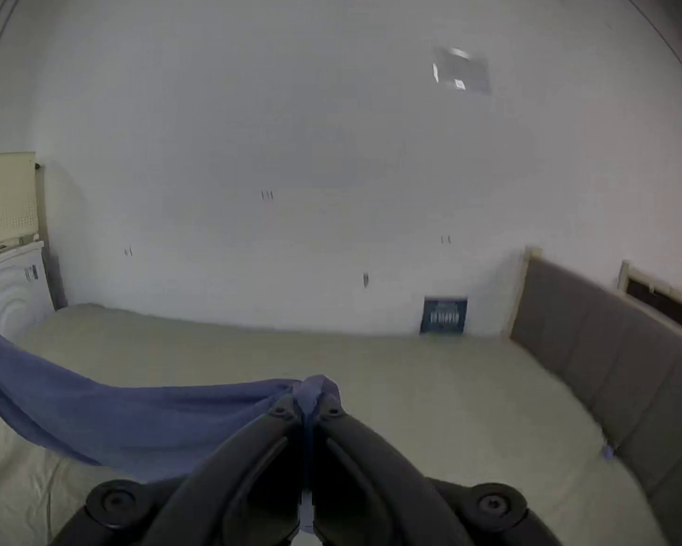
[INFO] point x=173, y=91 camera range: 70.8 cm.
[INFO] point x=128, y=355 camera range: 60.2 cm.
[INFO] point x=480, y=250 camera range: 88.9 cm.
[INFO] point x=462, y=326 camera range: 95.8 cm.
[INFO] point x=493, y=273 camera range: 91.2 cm.
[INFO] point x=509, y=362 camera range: 66.0 cm.
